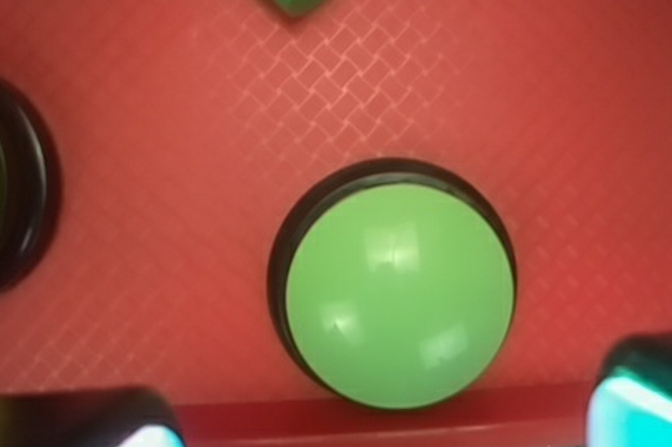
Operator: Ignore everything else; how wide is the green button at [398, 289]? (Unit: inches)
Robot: A grasp on the green button at [398, 289] requires a jaw opening of about 3.1 in.
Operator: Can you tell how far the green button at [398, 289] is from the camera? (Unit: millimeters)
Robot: Measured from the camera, the green button at [398, 289] is 171 mm away.
